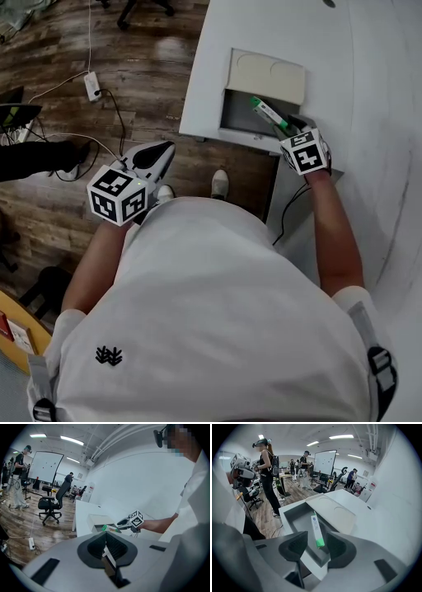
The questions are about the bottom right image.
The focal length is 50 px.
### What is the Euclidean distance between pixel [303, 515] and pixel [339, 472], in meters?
6.095 meters

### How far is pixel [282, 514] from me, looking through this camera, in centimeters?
23.9 centimeters

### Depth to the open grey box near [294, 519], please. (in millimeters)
224 millimeters

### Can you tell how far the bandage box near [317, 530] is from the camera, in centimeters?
13.6 centimeters

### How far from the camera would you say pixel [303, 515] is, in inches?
9.8 inches

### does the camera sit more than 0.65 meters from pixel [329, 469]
Yes

